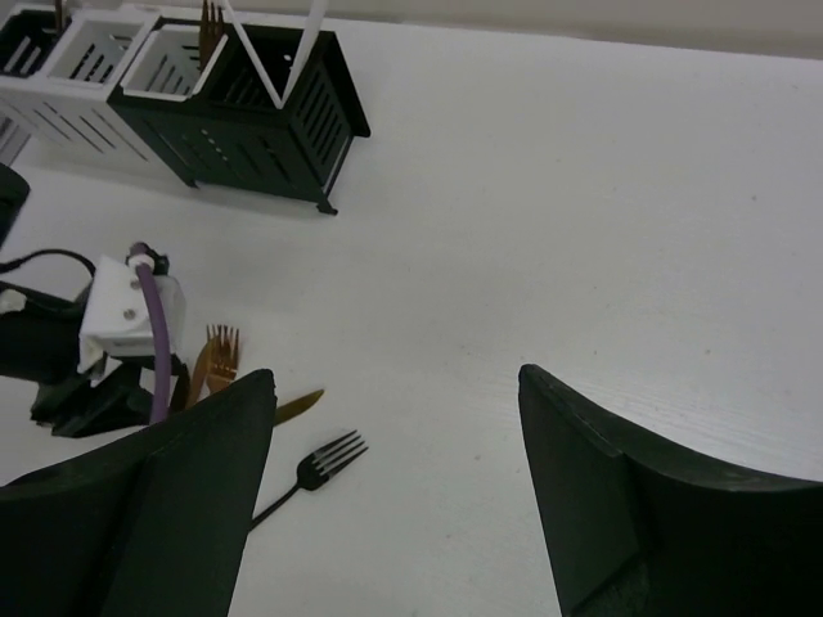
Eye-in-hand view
How far are the pincers' tips from the caddies at (243, 90)?

41.6 cm

Say the depth of the black fork at (315, 465).

41.3 cm

gripper to the black fork at (315, 465): go left or go right?

left

